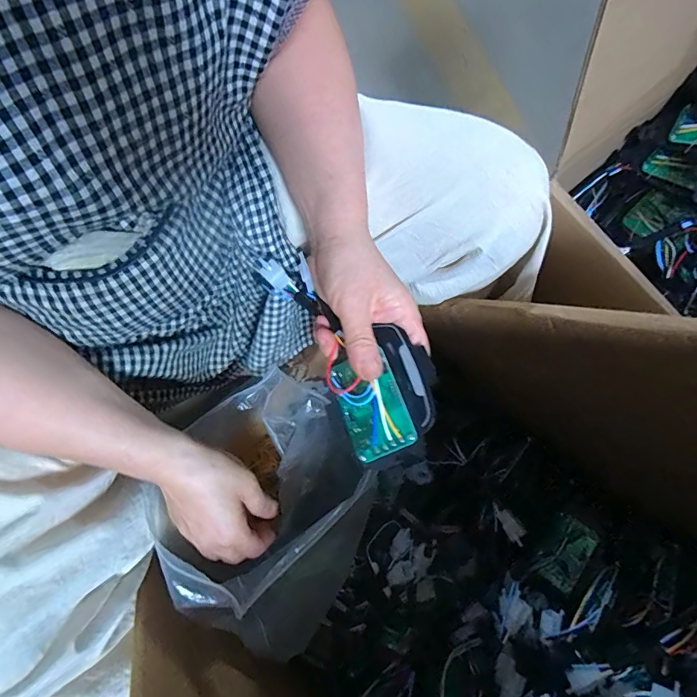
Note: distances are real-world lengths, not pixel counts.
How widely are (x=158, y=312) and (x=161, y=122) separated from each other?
156 mm

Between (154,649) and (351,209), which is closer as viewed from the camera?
(351,209)

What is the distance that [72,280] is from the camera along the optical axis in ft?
0.990

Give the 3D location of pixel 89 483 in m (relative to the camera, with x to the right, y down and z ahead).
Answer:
(-0.201, 0.105, 0.338)

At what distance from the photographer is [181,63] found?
0.234m

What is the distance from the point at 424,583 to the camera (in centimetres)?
47.5

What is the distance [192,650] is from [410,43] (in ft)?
4.139

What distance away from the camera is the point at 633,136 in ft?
1.603

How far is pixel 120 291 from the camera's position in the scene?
0.317 m

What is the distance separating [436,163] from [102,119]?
0.781 ft

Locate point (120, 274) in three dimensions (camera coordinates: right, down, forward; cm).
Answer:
(-16.3, -5.3, 31.0)

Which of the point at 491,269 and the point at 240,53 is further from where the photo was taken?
the point at 491,269

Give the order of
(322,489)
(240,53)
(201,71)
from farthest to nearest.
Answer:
1. (322,489)
2. (240,53)
3. (201,71)

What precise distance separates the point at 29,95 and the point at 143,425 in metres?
0.230

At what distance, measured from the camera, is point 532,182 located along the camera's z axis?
1.109ft

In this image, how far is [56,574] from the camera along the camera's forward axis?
30.3cm

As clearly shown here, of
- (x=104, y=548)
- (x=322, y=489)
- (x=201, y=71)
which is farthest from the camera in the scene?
(x=322, y=489)

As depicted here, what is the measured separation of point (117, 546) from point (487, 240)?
15.40 inches

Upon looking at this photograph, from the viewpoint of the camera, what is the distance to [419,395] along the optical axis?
311mm

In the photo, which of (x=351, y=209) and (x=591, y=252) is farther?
(x=591, y=252)

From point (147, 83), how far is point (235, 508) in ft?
1.003

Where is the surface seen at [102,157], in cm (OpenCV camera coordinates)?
(-12.7, -9.9, 22.4)

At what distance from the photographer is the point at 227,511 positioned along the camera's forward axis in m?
0.361
